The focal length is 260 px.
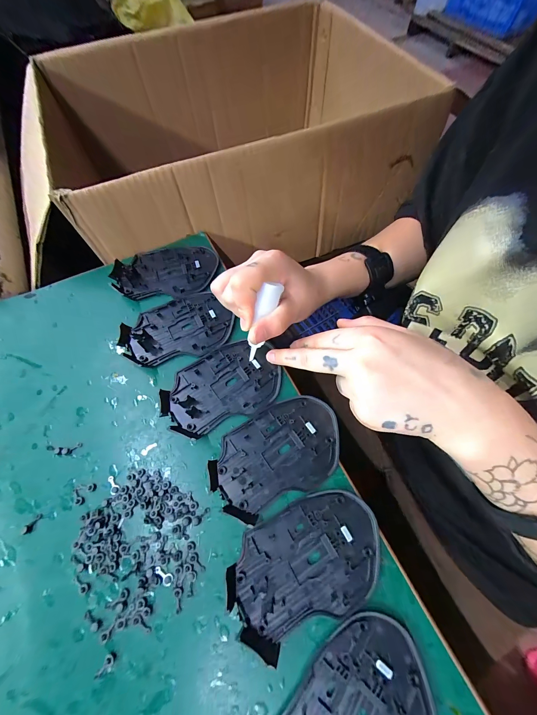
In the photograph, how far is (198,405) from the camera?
9.29 inches

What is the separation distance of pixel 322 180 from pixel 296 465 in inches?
13.81

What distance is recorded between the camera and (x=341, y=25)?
0.50m

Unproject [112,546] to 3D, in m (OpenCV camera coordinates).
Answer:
(-0.116, 0.141, 0.191)

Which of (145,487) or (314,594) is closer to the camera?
(314,594)

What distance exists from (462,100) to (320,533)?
0.53m

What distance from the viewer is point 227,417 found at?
0.23 meters

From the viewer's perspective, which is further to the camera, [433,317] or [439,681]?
[433,317]

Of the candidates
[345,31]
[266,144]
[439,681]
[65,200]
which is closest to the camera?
[439,681]

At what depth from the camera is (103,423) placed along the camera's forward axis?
9.07 inches

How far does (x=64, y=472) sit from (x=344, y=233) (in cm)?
47.0

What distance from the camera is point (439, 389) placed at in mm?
166

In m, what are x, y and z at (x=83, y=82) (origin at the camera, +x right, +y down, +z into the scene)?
(-0.294, -0.438, 0.407)

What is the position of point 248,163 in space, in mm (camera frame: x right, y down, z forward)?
(-22, -219, 289)

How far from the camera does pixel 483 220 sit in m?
0.20

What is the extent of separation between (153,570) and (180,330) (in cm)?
20.1

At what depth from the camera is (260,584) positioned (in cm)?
18.3

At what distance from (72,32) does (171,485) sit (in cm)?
101.0

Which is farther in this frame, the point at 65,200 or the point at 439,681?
the point at 65,200

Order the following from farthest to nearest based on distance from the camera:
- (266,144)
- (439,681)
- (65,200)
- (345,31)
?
1. (345,31)
2. (266,144)
3. (65,200)
4. (439,681)

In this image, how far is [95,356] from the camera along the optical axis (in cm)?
25.9

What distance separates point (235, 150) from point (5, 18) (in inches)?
34.22

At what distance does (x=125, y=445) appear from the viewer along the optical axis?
0.22m
